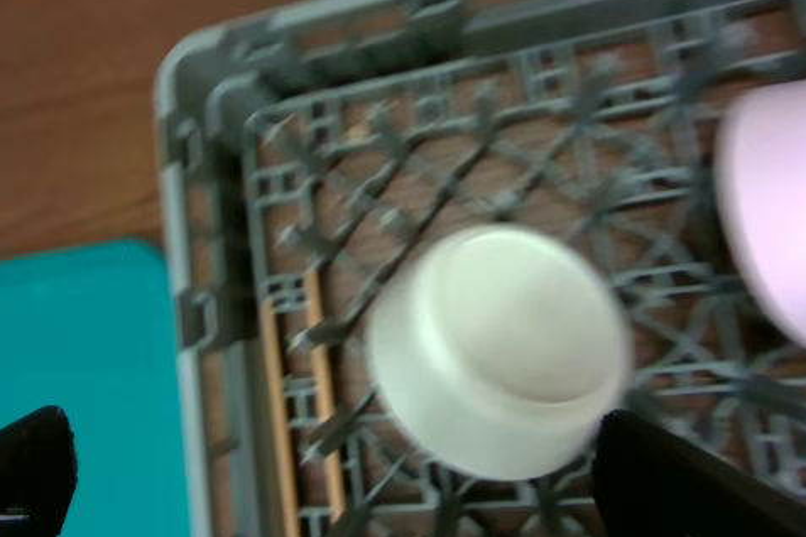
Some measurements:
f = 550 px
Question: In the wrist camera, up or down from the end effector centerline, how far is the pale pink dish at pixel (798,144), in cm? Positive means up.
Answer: +1.9

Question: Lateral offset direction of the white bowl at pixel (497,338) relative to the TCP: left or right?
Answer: right

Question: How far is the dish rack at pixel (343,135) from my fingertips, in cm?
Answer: 28.0

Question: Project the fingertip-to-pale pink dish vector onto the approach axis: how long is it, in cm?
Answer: 12.6

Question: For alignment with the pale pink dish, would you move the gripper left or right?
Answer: right

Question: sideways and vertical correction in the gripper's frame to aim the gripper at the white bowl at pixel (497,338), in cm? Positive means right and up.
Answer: (+6.7, -6.0)

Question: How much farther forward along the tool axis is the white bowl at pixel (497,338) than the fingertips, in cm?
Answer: 11.5

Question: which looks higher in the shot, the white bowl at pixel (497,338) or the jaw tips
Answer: the white bowl at pixel (497,338)

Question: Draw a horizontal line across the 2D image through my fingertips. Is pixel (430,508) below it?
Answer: yes

